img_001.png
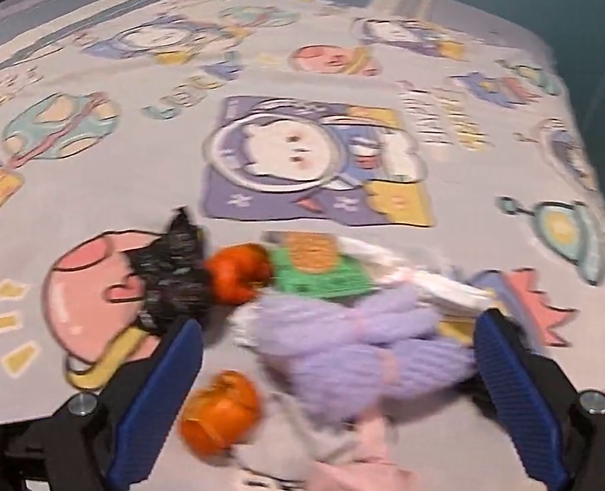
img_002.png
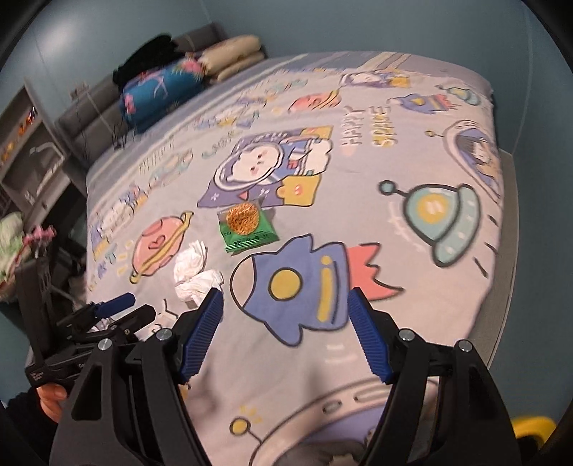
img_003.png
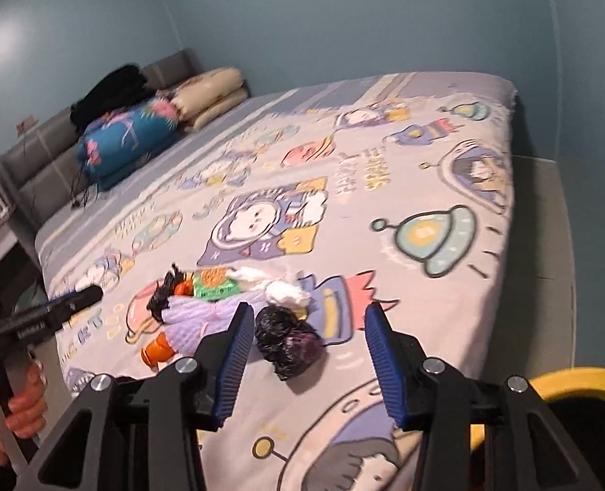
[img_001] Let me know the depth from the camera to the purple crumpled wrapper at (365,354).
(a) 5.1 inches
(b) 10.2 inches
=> b
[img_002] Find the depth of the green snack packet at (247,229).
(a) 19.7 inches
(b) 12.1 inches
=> b
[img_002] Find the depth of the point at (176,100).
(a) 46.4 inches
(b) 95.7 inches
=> a
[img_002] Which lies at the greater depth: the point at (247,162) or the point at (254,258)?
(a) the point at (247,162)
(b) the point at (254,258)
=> a
